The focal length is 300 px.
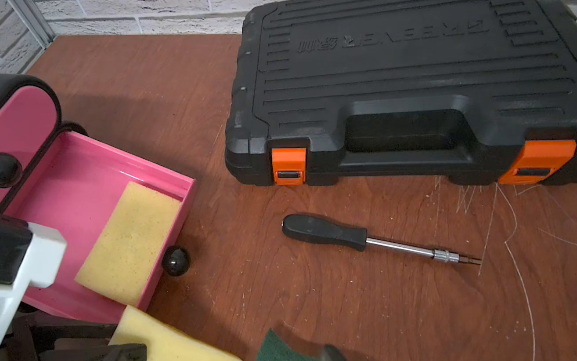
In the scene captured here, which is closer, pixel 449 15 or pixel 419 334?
pixel 419 334

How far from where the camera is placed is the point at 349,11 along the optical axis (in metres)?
0.43

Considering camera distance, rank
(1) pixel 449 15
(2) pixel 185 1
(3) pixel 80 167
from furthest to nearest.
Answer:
(2) pixel 185 1
(1) pixel 449 15
(3) pixel 80 167

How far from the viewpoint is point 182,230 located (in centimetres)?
34.5

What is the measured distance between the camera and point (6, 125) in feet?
0.76

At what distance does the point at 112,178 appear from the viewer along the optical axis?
326 millimetres

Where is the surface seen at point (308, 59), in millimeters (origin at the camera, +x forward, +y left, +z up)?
(382, -19, 137)

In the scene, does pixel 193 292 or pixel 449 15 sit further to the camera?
pixel 449 15

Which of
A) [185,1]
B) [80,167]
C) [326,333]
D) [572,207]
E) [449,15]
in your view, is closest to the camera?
[326,333]

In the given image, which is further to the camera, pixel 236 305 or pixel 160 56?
pixel 160 56

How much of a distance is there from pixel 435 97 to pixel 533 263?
170 millimetres

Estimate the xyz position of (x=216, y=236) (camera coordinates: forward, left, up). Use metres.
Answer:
(0.343, 0.089, -0.063)

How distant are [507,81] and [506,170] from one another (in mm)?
79

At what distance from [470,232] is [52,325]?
39.2 centimetres

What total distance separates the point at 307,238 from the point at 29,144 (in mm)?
305

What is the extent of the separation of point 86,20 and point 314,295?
0.69 m

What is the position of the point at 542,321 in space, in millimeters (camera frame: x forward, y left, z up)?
(303, -211, -114)

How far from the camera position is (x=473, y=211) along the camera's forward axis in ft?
1.17

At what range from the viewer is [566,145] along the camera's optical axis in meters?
0.32

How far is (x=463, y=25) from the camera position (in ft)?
1.29

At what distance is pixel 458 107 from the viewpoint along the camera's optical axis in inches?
12.96

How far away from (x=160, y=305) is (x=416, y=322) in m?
0.25

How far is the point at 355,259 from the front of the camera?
329 millimetres
